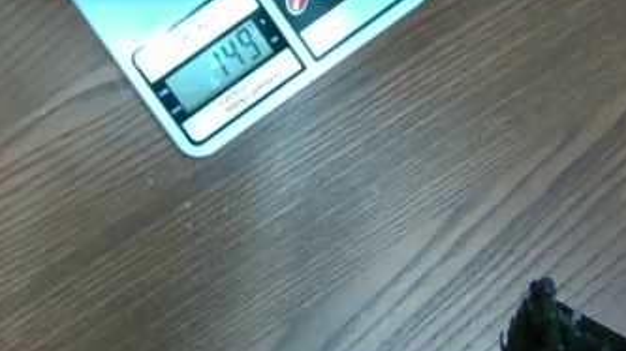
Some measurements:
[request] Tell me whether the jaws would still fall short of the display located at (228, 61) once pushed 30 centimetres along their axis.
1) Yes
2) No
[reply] 2) No
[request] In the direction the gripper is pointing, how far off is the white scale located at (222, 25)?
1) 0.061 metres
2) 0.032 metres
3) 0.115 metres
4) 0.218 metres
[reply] 4) 0.218 metres
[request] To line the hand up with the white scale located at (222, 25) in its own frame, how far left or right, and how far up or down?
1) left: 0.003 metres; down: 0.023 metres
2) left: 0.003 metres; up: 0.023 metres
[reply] 1) left: 0.003 metres; down: 0.023 metres
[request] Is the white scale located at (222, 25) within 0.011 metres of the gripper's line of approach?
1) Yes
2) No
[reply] 2) No
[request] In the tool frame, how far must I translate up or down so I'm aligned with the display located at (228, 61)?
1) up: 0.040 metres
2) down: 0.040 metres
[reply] 2) down: 0.040 metres
